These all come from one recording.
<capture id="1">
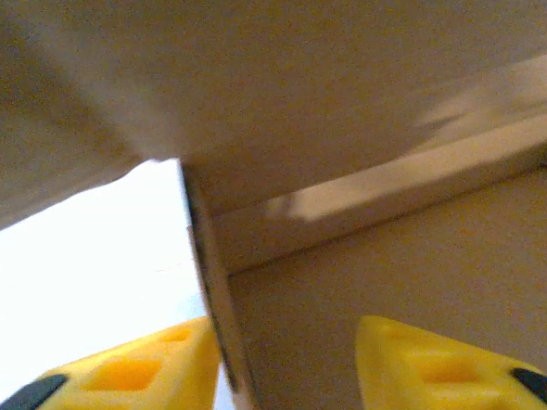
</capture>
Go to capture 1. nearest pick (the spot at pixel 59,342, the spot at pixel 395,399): the spot at pixel 395,399
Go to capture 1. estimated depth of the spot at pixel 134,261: 26.3 cm
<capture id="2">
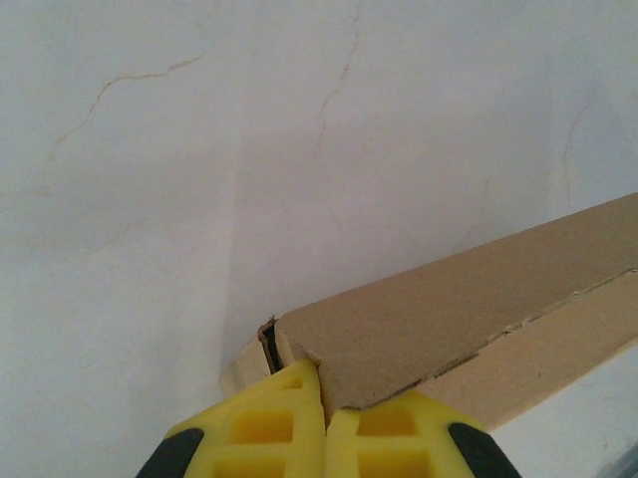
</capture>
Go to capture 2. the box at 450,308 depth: 9.9 cm
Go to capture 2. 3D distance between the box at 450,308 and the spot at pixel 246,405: 5.5 cm
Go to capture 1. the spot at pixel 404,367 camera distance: 6.5 cm
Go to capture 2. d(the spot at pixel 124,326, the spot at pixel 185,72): 18.5 cm
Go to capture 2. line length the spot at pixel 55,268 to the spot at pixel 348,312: 20.7 cm
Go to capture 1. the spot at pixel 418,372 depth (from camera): 7.0 cm
